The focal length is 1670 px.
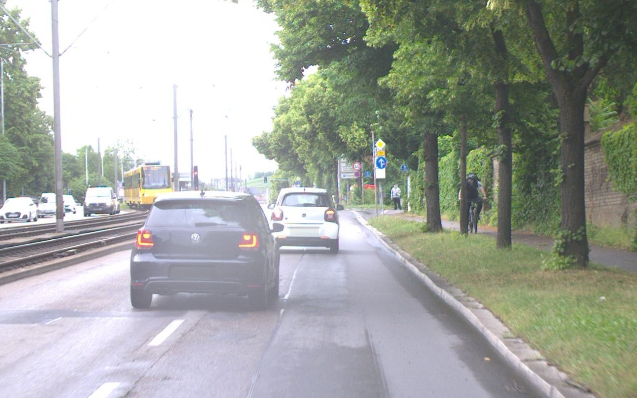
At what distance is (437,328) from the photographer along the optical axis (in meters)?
17.3

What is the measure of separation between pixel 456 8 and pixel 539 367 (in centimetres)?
1699

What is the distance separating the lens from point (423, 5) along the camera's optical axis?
1229 inches

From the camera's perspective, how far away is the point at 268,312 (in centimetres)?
1932

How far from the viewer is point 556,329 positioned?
15.2m

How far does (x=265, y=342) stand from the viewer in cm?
1575

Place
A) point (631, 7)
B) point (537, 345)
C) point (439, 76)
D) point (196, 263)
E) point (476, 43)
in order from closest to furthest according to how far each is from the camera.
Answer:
point (537, 345) → point (196, 263) → point (631, 7) → point (476, 43) → point (439, 76)

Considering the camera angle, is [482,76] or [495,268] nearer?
[495,268]

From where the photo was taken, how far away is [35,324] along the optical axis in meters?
17.6

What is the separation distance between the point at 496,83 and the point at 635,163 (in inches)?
151

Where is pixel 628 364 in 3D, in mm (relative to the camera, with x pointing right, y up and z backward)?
(2229, -1178, -12023)

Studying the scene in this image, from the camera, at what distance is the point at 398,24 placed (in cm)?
3799

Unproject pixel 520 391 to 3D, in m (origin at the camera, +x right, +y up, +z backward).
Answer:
(1.46, -1.39, -12.11)

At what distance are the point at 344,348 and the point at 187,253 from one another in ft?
15.2

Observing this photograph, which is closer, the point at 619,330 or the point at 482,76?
the point at 619,330

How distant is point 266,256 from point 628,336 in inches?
248

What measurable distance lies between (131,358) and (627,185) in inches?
966

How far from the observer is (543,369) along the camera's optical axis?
42.6 feet

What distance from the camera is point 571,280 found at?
21790 millimetres

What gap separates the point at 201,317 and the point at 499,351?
13.9 feet

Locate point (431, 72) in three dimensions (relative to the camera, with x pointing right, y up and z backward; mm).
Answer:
(2574, 2882, -38258)

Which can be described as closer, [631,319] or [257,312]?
[631,319]

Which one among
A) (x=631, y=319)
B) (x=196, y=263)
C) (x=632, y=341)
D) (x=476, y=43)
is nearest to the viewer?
(x=632, y=341)
